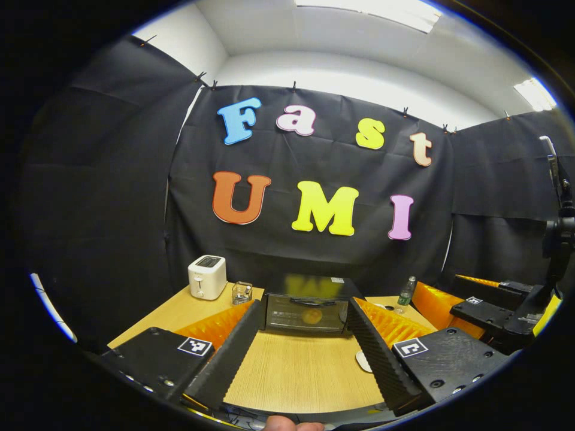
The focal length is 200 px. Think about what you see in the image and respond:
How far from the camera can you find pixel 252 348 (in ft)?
1.354

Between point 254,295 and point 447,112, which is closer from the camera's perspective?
point 254,295

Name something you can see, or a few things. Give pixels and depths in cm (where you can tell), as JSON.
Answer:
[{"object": "dark stand", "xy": [559, 227]}, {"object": "black electric oven", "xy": [287, 314], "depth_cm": 48.9}, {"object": "white plate", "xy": [363, 361]}, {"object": "wooden table", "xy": [299, 371]}, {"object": "small glass", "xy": [241, 292]}, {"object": "clear bottle", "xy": [405, 291]}]

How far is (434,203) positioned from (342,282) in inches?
31.34

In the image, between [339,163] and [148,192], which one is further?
[339,163]

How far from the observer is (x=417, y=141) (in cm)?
92.2

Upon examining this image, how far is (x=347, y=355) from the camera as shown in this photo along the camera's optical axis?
0.392m

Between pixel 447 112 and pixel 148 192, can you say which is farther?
pixel 447 112

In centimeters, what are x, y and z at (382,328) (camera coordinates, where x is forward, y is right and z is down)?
(8.3, 5.3, 7.6)

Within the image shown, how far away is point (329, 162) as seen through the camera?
94.7cm

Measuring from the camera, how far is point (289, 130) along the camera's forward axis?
949 millimetres

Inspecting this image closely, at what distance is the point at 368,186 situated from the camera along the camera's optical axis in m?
0.946

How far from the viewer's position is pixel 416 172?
36.34 inches

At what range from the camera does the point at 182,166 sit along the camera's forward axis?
850 mm

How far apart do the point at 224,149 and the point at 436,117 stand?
4.866 feet

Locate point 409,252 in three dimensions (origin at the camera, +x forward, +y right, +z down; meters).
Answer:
(0.897, 0.683, 0.239)

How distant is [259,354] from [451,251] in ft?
3.687

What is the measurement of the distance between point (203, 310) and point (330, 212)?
767 mm
